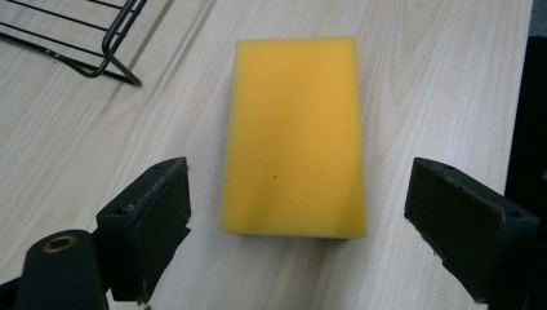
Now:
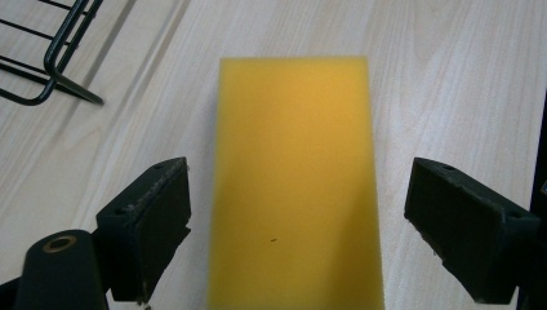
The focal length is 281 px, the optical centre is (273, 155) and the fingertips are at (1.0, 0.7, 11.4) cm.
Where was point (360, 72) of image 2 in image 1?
[350, 52]
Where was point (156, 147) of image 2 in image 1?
[182, 120]
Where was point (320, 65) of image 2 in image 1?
[316, 44]
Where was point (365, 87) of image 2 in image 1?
[355, 67]
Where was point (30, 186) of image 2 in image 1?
[80, 150]
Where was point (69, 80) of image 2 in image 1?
[118, 61]
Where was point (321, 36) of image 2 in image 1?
[322, 30]
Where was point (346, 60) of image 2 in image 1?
[338, 40]
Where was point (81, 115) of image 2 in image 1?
[123, 95]
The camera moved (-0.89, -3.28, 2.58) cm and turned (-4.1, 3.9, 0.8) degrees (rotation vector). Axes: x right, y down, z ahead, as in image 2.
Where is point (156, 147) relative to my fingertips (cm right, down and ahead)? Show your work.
Match in image 1: (182, 120)
Lens distortion: small
Without the rotation = (182, 120) rotated by (4.1, -3.9, -0.8) degrees = (158, 100)
Parallax in y = 100 - 147 = -47 px
Pixels from centre = 100 - 155 = -55 px
Depth = (focal length · move down - pixels from centre · move ahead) / parallax = (281 · (-3.28) - (-55) · 2.58) / (-47) = (-921.68 - (-141.9)) / (-47) = -779.78 / (-47) = 16.6 cm
Right of the camera = (x - centre x) · depth / focal length = (156 - 273) · 16.6 / 281 = -6.9 cm
Down from the camera = (y - centre y) · depth / focal length = (147 - 155) · 16.6 / 281 = -0.5 cm
From the fingertips = (right, down, depth) - fingertips = (-6.9, -0.5, 16.6) - (1.0, 0.7, 11.4) = (-7.9, -1.2, 5.2) cm
Is that point where the fingertips would close? no
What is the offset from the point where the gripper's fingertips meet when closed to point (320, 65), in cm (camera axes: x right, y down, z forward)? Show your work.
Match in image 1: (316, 44)
Lens distortion: small
Without the rotation = (316, 44) rotated by (4.1, -3.9, -0.8) degrees = (296, 21)
Parallax in y = 21 - 65 = -44 px
Pixels from centre = 21 - 155 = -134 px
Depth = (focal length · move down - pixels from centre · move ahead) / parallax = (281 · (-3.28) - (-134) · 2.58) / (-44) = (-921.68 - (-345.72)) / (-44) = -575.96 / (-44) = 13.1 cm
Right of the camera = (x - centre x) · depth / focal length = (320 - 273) · 13.1 / 281 = 2.2 cm
Down from the camera = (y - centre y) · depth / focal length = (65 - 155) · 13.1 / 281 = -4.2 cm
From the fingertips = (right, down, depth) - fingertips = (2.2, -4.2, 13.1) - (1.0, 0.7, 11.4) = (1.2, -4.9, 1.7) cm
Is that point where the fingertips would close? no
